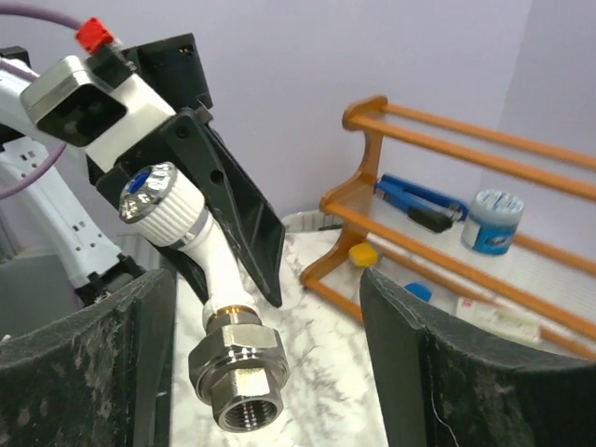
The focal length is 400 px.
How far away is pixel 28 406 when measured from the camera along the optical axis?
0.062 m

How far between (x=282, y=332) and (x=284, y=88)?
17.12 inches

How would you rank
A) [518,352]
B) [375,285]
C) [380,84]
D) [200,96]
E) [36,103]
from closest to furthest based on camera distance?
[518,352], [375,285], [36,103], [200,96], [380,84]

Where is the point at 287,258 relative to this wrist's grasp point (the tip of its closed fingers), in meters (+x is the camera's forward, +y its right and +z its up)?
(0.641, -0.010, -0.048)

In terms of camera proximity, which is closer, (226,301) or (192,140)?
(226,301)

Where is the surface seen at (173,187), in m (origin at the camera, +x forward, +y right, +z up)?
(0.191, -0.060, 0.017)

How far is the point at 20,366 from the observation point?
63mm

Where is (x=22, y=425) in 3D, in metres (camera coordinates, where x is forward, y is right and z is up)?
(0.061, -0.043, -0.032)

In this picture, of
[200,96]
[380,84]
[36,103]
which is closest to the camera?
[36,103]

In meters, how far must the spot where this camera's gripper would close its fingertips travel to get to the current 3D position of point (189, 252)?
0.079

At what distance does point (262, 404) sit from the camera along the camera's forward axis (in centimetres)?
15.5

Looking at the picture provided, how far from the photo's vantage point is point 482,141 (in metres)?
0.562

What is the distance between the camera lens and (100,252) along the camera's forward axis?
1.676 ft

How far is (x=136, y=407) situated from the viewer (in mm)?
107

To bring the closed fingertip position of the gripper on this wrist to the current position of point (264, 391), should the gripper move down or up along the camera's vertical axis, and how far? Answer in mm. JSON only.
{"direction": "down", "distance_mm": 42}

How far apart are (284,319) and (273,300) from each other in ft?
1.507

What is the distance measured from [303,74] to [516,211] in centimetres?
42.9

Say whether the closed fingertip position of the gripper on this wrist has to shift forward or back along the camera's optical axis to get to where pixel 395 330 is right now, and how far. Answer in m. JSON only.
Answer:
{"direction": "back", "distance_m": 0.047}

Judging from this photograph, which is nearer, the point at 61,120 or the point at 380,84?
the point at 61,120

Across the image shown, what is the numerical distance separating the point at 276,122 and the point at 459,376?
2.445 feet

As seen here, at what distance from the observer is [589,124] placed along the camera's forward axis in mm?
702

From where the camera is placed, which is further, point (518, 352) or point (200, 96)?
point (200, 96)

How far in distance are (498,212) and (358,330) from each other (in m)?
0.269

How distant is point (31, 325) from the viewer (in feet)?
2.036

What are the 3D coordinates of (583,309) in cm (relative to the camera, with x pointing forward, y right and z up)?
(50.2, 34.7, -10.5)

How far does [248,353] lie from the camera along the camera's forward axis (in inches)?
6.05

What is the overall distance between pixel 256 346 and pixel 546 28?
86.2 centimetres
